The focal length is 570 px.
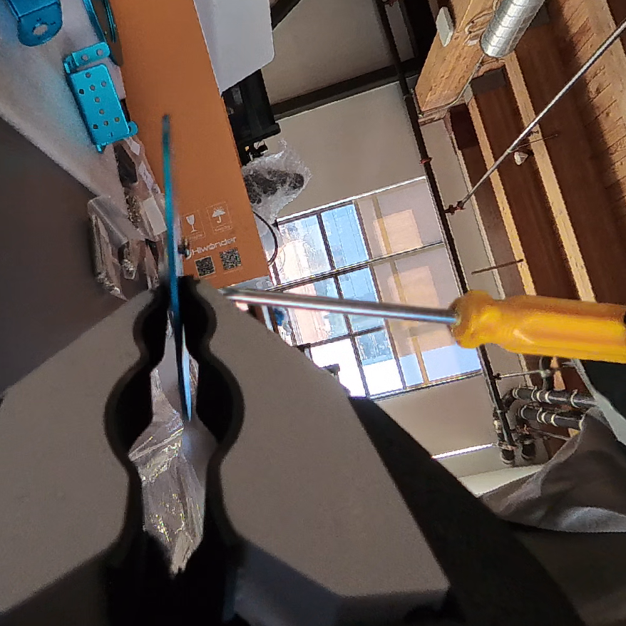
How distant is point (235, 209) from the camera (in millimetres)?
516

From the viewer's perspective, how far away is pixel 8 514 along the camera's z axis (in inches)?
2.60

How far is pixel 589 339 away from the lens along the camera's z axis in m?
0.195

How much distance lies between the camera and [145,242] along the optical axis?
0.417 m

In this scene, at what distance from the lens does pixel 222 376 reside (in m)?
0.100

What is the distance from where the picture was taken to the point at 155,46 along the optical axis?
0.509 m

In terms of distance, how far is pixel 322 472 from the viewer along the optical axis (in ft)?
0.271

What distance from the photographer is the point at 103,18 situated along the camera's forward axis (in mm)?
407

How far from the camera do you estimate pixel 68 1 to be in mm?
331
